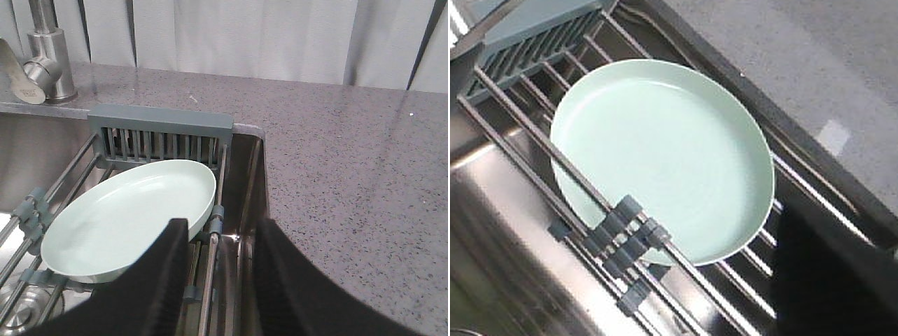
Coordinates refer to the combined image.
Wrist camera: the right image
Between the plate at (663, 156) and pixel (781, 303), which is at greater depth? plate at (663, 156)
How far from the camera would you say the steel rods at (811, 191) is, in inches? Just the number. 23.8
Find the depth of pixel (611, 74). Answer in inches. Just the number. 22.0
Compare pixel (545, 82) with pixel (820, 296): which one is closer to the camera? pixel (820, 296)
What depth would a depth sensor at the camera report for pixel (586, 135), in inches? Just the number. 21.0
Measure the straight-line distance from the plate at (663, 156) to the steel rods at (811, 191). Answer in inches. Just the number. 5.3
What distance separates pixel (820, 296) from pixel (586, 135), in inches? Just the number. 17.3
